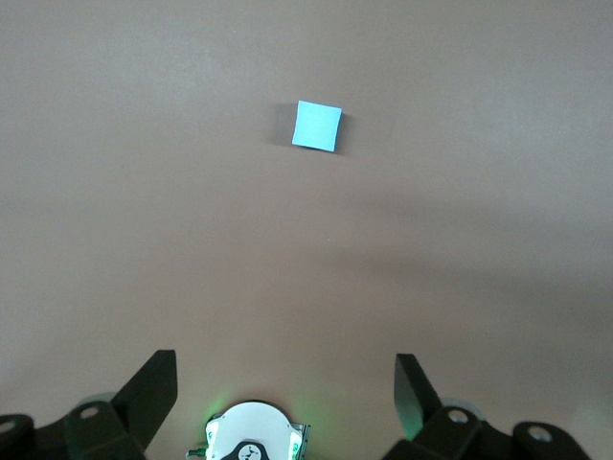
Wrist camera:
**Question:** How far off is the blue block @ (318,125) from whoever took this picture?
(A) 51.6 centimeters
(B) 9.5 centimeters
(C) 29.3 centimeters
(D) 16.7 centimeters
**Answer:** A

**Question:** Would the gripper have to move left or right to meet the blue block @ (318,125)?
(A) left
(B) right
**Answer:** B

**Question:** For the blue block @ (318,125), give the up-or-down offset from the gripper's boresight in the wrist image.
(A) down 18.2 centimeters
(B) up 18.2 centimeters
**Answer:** B

